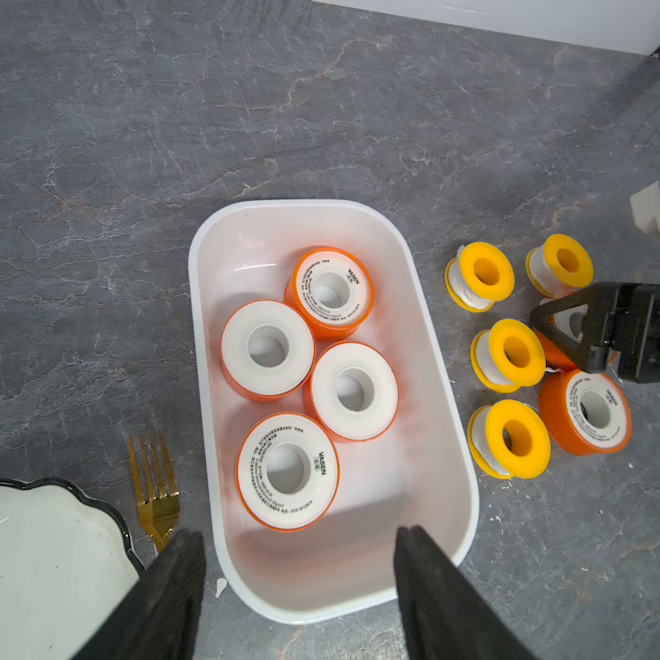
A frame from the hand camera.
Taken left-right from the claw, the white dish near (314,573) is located 1 centimetre right.
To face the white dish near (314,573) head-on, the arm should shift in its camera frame down.
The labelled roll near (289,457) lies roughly 16 centimetres from the fingertips.
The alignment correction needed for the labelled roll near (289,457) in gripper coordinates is 1 centimetre to the left and 10 centimetres down.
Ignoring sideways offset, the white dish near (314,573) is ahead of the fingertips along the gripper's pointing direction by 8 centimetres.
